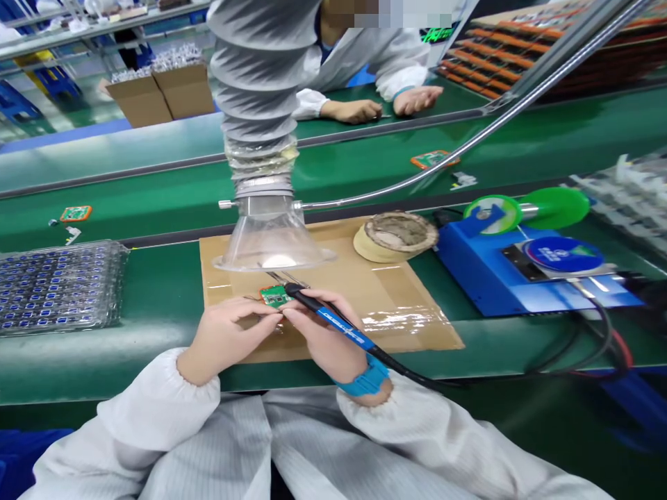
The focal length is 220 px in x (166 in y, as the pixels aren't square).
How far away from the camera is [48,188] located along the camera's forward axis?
365 mm

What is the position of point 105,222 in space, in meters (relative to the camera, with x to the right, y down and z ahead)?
(-0.565, -0.105, 0.400)

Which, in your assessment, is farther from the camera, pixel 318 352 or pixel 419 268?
pixel 419 268

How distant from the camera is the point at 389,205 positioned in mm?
1284

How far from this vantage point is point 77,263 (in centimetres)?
27.9

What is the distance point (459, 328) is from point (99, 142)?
46.58 inches

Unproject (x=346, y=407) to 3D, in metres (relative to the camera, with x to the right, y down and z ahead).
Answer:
(0.014, 0.250, 0.297)

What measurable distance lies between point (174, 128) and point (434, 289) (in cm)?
95.2

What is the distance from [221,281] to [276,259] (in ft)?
0.492

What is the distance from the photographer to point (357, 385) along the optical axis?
0.279 meters

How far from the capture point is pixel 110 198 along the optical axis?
1.388 ft

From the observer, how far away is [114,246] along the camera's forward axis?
0.327m

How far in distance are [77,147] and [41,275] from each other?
718 mm

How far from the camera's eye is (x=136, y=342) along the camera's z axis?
0.279m

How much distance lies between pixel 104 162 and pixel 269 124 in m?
0.803

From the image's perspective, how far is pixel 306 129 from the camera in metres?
0.751

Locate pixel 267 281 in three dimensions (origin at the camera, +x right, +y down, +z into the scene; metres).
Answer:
(-0.109, 0.075, 0.389)

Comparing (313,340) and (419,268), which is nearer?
(313,340)

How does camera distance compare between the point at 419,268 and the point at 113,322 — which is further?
the point at 419,268

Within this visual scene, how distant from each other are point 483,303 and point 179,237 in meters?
0.529

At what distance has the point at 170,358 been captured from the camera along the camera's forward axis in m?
0.218
